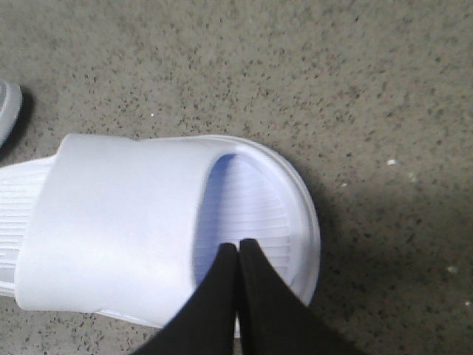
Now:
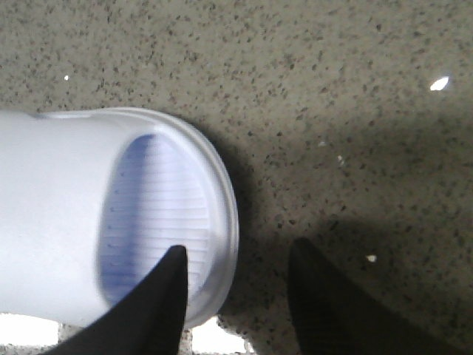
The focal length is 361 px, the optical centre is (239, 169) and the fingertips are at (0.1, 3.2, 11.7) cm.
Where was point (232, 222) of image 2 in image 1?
[313, 229]
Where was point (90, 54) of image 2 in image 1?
[173, 95]
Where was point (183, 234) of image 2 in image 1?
[265, 242]
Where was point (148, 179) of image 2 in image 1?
[229, 195]
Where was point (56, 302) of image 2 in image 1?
[154, 296]
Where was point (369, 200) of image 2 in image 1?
[444, 214]
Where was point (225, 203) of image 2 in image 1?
[306, 210]
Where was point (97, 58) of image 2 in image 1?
[180, 97]
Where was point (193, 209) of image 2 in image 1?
[274, 219]
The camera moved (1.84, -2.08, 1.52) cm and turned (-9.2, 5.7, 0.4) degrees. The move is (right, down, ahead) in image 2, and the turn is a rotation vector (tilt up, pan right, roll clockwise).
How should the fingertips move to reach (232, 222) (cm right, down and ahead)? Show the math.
In image 1: (313, 229)
Lens distortion: small
Without the rotation = (313, 229) rotated by (9.2, -5.7, -0.4) degrees = (276, 170)
Shift in y = 170 - 222 = -52 px
Pixels from centre = 170 - 169 = 1 px
Depth = (focal length · move down - pixels from centre · move ahead) / shift = (361 · (-2.08) - 1 · 1.52) / (-52) = (-750.88 - 1.52) / (-52) = -752.4 / (-52) = 14.5 cm
Right of the camera = (x - centre x) · depth / focal length = (232 - 239) · 14.5 / 361 = -0.3 cm
Down from the camera = (y - centre y) · depth / focal length = (222 - 169) · 14.5 / 361 = 2.1 cm
Offset = (right, down, depth) - fingertips = (-0.3, 2.1, 14.5) - (0.1, 3.2, 11.7) = (-0.4, -1.1, 2.8) cm
Between the fingers? no
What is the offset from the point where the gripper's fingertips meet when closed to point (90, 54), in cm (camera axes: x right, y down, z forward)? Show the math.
In image 1: (173, 95)
Lens distortion: small
Without the rotation = (173, 95) rotated by (9.2, -5.7, -0.4) degrees = (130, 30)
Shift in x = 130 - 90 = 40 px
Pixels from centre = 130 - 239 = -109 px
Depth = (focal length · move right - pixels from centre · move ahead) / shift = (361 · 1.84 - (-109) · 1.52) / 40 = (664.24 - (-165.68)) / 40 = 829.92 / 40 = 20.7 cm
Right of the camera = (x - centre x) · depth / focal length = (90 - 239) · 20.7 / 361 = -8.5 cm
Down from the camera = (y - centre y) · depth / focal length = (54 - 169) · 20.7 / 361 = -6.6 cm
Offset = (right, down, depth) - fingertips = (-8.5, -6.6, 20.7) - (0.1, 3.2, 11.7) = (-8.6, -9.8, 9.0) cm
Between the fingers? no
